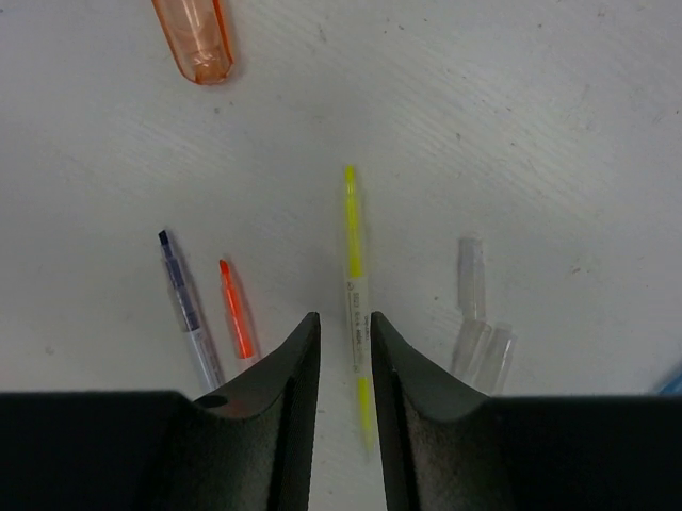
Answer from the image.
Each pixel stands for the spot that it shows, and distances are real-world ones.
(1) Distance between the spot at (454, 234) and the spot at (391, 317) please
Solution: About 4.6 cm
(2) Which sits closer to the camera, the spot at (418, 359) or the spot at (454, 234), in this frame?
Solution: The spot at (418, 359)
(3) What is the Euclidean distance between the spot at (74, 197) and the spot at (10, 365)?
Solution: About 9.7 cm
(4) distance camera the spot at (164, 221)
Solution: About 17.7 cm
